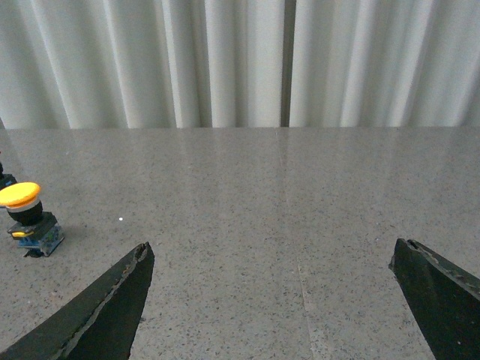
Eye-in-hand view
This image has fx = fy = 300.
[request] The yellow button located at (17, 195), left of the hand or right of it?
Options: left | right
[reply] left
[request] how far is the yellow button located at (17, 195) in front of gripper along the direction its pointing
Options: 17 cm | 26 cm
[reply] 17 cm
